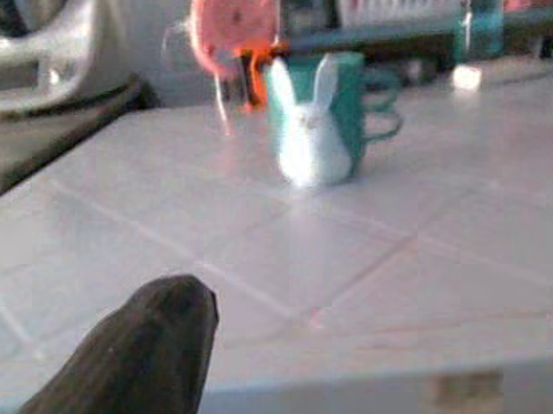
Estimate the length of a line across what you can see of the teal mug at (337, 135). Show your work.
Actual size ≈ 9.5 cm
Edge pixels: (328, 54), (342, 180)
Size in the image = sqrt((342 - 328)^2 + (180 - 54)^2) = 127 px
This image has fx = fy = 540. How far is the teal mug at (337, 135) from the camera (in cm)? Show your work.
Depth = focal length * actual size / size in the image = 540 * 9.5 / 127 = 40.4 cm
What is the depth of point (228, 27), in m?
0.771
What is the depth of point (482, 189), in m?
0.388
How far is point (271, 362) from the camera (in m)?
0.231
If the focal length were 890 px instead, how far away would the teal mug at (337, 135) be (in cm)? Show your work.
Depth = focal length * actual size / size in the image = 890 * 9.5 / 127 = 66.6 cm
